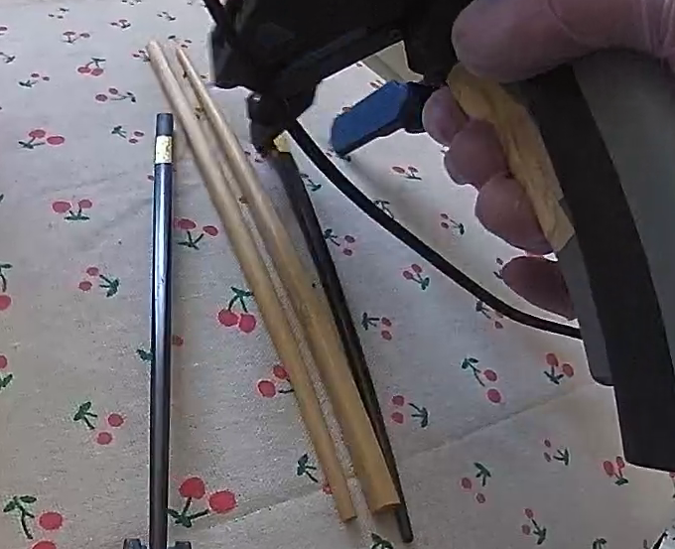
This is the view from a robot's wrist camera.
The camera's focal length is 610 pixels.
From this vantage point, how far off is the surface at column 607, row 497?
20.2 centimeters.

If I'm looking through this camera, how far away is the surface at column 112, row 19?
30.8 centimeters.

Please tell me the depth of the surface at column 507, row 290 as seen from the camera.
25.3 centimeters.

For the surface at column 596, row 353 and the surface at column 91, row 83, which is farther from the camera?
The surface at column 91, row 83.

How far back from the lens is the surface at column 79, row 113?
23.8 centimeters.

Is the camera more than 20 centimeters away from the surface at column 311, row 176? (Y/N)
Y.

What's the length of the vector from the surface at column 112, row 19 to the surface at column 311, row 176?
15.8 centimeters.

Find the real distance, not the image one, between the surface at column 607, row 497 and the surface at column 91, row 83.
27.3 centimeters.

